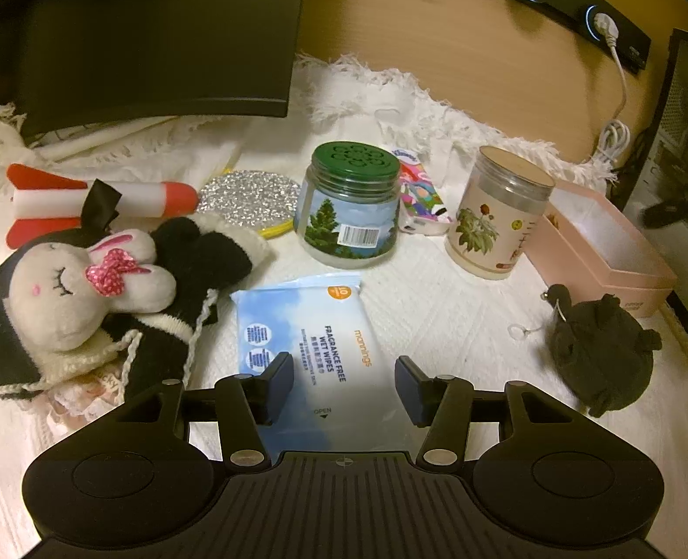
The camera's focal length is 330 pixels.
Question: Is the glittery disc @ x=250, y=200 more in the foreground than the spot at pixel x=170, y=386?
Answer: no

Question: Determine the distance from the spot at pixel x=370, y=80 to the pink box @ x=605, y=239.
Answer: 39.4 cm

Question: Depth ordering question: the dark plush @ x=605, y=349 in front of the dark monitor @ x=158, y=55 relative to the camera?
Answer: yes

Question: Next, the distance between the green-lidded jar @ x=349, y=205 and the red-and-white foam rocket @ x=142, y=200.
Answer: 15.8 cm

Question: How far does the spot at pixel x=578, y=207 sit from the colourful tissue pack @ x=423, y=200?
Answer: 28.8 cm

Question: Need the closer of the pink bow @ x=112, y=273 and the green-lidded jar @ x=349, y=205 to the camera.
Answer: the pink bow

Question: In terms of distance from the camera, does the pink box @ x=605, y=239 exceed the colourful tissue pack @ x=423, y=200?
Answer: yes

